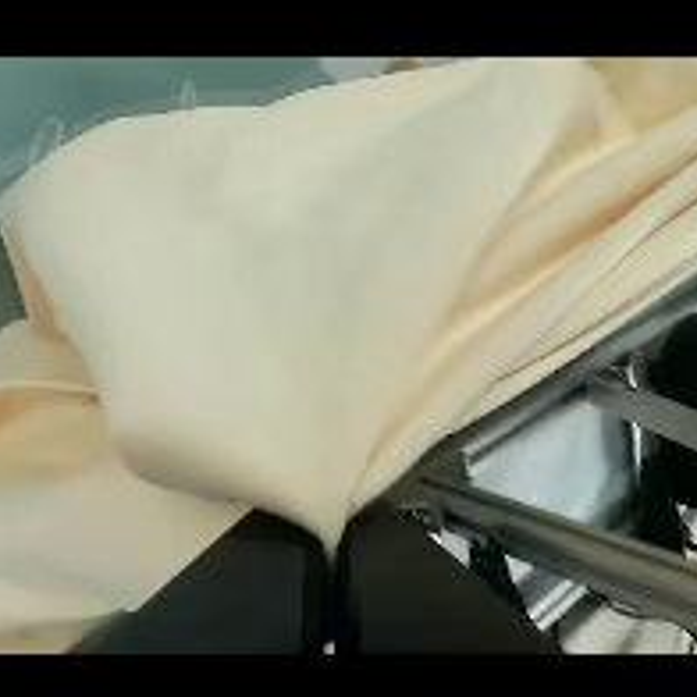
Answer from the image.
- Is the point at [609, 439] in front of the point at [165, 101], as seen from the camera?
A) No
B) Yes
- A
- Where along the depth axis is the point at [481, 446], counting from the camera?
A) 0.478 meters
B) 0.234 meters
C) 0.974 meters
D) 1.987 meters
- A
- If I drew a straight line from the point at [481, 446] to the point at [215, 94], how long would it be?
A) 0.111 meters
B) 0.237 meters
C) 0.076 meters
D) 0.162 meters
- B
